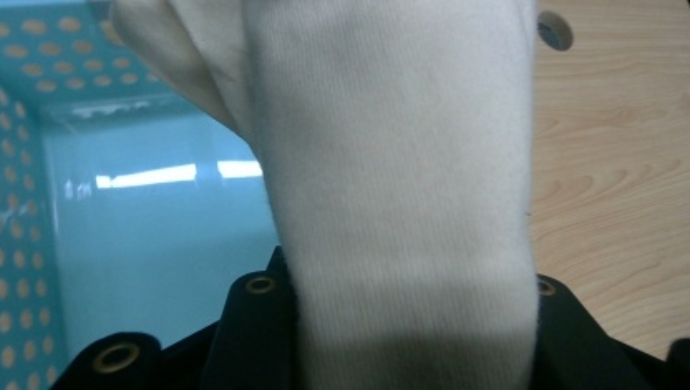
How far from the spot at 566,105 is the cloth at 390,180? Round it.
About 0.38 m
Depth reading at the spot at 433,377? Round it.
About 0.06 m
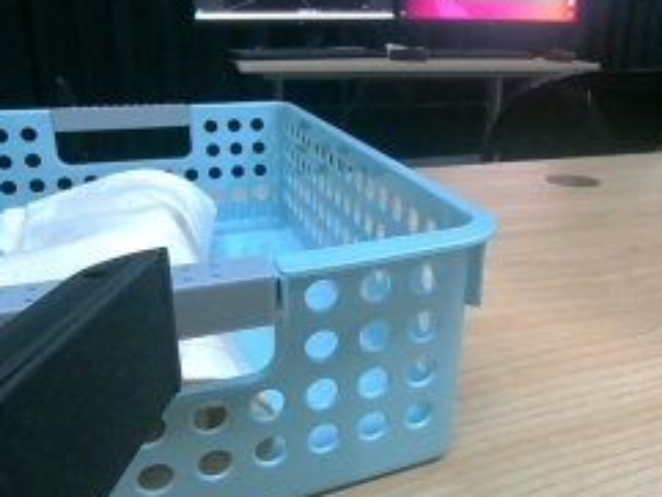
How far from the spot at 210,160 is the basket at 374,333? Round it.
About 0.27 m
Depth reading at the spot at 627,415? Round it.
About 0.21 m
